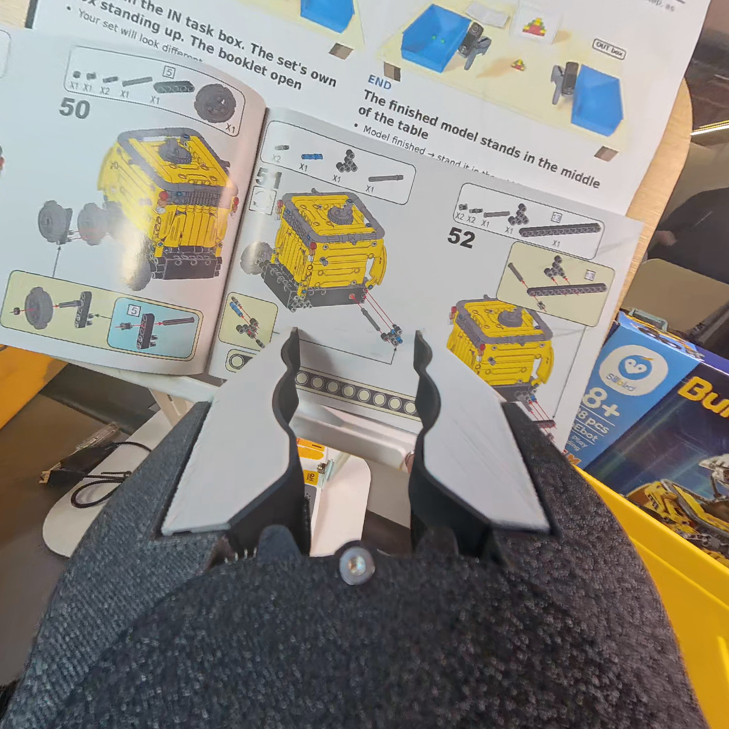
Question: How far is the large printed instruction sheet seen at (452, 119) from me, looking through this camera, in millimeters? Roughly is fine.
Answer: Depth: 145 mm.

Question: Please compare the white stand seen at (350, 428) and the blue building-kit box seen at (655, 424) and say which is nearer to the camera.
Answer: The white stand is closer to the camera.

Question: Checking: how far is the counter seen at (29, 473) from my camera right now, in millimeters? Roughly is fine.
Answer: Approximately 241 mm.

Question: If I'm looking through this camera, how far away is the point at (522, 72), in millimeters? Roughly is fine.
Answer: Maybe 144 mm.

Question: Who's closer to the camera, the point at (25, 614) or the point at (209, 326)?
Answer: The point at (209, 326) is nearer the lens.

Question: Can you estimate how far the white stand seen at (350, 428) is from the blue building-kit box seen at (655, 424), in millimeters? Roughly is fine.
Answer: 296 mm or so.

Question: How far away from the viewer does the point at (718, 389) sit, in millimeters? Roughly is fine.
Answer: About 253 mm from the camera.

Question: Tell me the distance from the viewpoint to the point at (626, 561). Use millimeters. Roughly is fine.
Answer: 57 mm.

